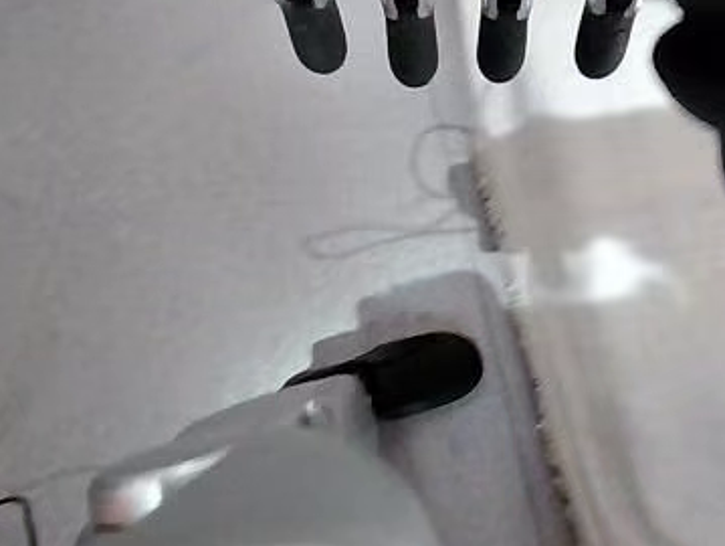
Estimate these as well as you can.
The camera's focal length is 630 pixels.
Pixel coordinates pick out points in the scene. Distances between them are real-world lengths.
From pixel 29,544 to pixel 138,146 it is 401 mm.
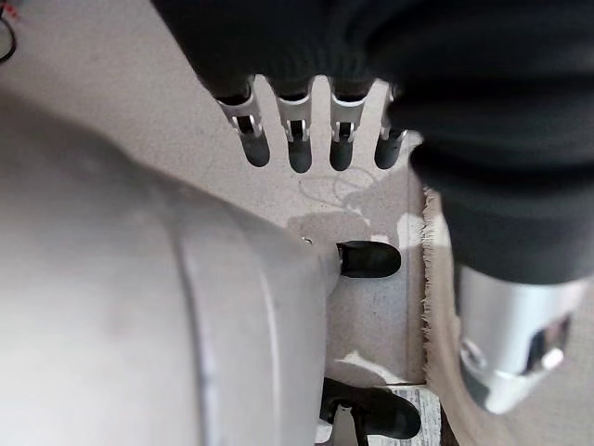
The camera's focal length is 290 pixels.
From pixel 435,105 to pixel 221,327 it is 104 mm.
